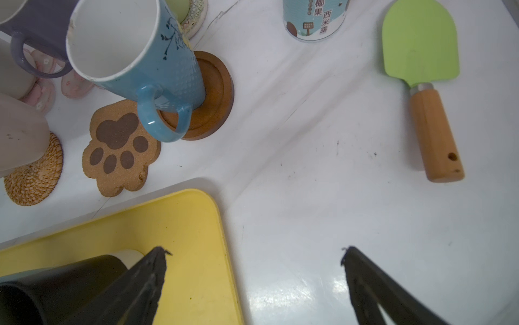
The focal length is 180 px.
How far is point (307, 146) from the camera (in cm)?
20.3
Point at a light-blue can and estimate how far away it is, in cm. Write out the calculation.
Pixel: (314, 18)
Opposite edges: (284, 20), (343, 20)
Size in the image = 343 - 284 = 59 px
True size ≈ 6.6 cm
Distance from the camera = focal length × true size / size in the image = 180 × 6.6 / 59 = 20.1 cm
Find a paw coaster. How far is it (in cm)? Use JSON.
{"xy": [121, 150], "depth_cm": 24.2}
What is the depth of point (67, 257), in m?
0.238
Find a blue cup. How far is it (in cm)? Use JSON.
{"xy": [128, 48], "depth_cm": 17.5}
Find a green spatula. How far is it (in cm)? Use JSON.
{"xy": [419, 28], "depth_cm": 19.2}
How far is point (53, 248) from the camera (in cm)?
24.4
